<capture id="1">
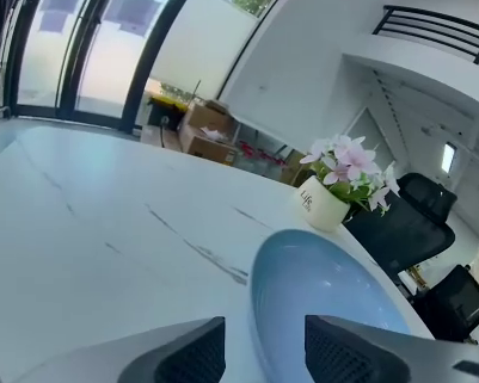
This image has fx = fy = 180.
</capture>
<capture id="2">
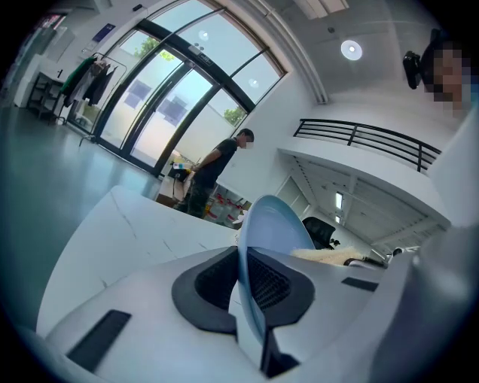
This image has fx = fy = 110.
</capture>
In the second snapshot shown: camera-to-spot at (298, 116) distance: 2.811 m
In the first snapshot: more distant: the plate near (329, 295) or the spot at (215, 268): the plate near (329, 295)
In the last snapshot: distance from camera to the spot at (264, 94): 2.390 m
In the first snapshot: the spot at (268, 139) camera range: 2.280 m
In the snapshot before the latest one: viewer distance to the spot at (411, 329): 0.188 m
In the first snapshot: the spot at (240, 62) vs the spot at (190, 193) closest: the spot at (190, 193)
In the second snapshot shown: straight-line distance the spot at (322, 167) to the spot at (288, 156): 1.064 m
